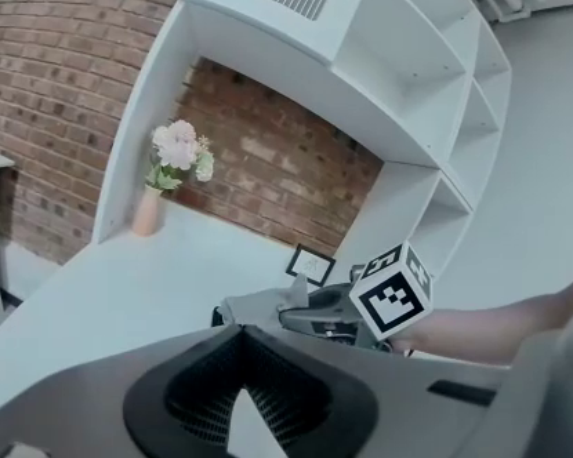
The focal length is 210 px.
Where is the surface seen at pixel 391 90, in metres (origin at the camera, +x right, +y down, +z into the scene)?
(0.390, -0.478, 0.645)

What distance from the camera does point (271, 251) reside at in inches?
27.80

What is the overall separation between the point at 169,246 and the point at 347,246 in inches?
23.04

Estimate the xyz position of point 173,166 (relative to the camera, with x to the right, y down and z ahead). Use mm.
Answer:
(-222, -128, 364)

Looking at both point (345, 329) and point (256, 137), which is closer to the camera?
point (345, 329)

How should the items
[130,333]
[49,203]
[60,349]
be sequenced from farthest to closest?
[49,203]
[130,333]
[60,349]

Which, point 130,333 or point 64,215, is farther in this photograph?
point 64,215

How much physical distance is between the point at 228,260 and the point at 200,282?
0.170m

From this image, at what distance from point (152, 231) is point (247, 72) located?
1.653 ft

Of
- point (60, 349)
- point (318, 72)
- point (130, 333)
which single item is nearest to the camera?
point (60, 349)

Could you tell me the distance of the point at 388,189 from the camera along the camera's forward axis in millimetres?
672

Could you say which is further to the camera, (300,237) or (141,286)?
(300,237)

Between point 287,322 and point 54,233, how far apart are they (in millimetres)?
915

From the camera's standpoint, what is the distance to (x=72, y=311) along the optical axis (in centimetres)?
18.0

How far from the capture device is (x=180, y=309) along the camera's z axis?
316 millimetres

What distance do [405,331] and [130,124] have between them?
520mm

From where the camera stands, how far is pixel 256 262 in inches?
26.55

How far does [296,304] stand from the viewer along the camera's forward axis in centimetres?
30.7

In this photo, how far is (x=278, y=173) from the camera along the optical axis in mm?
702

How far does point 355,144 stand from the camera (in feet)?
2.468

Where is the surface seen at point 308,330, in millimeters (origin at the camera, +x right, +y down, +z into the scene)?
(34, 140, 279)

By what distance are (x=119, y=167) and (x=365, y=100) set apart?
1.697 ft

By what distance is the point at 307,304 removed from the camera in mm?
303
